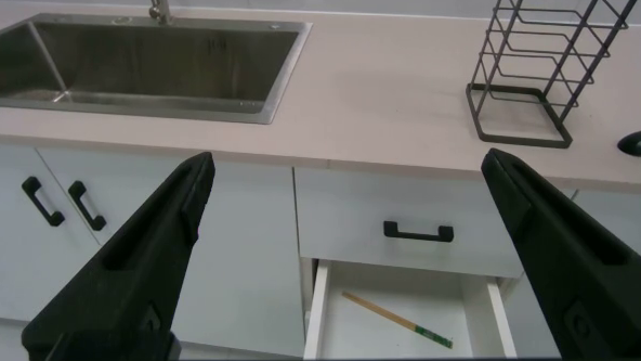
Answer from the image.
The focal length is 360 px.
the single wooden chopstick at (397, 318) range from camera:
705 millimeters
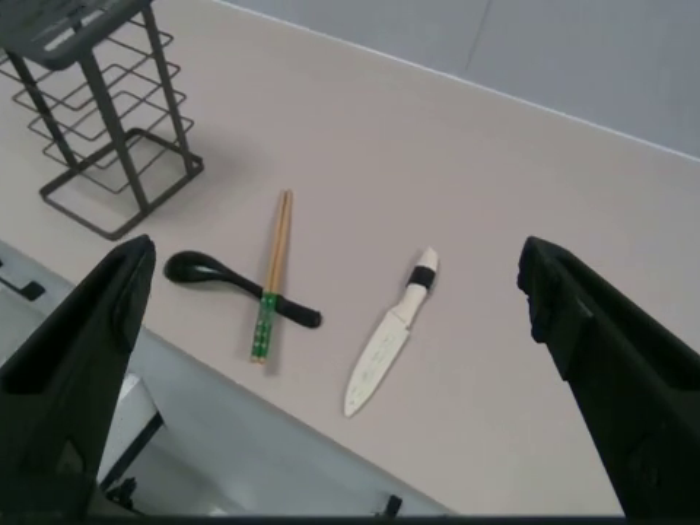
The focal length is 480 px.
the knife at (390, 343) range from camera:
441 millimeters
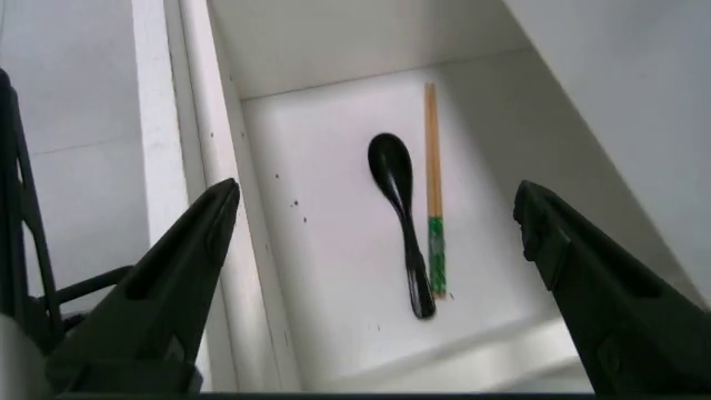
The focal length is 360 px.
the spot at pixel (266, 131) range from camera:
368 millimeters
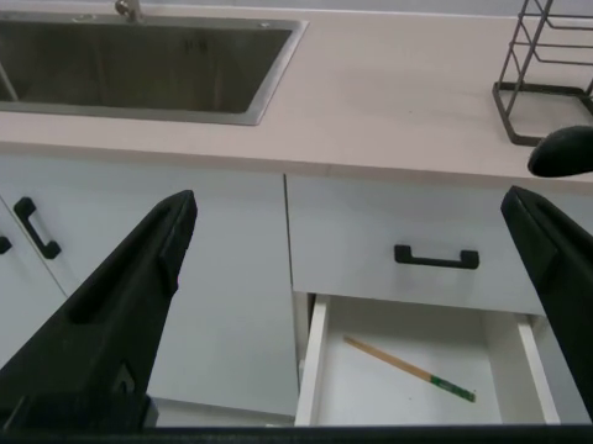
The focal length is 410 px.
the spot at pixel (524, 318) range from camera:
574 millimeters
